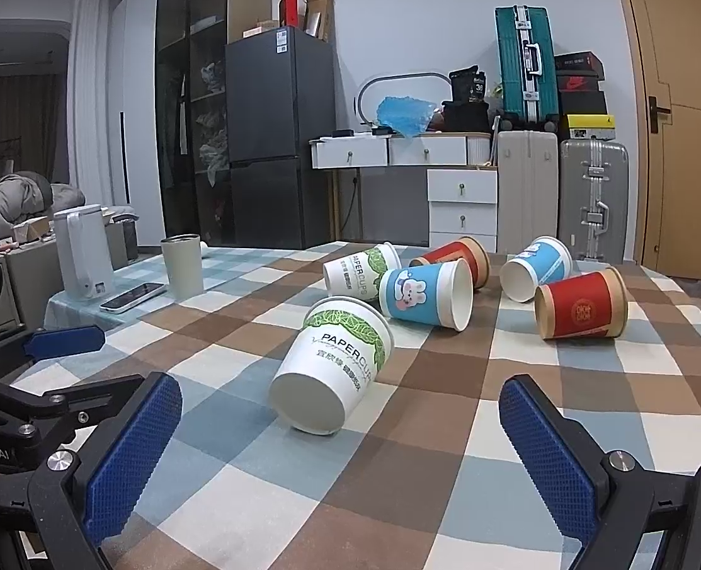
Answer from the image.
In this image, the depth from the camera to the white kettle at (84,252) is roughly 76 cm.
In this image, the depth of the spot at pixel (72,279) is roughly 77 cm.
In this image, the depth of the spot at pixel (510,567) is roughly 13 cm.
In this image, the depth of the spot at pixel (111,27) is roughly 239 cm.
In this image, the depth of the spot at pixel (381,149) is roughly 188 cm.
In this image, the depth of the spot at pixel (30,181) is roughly 135 cm.
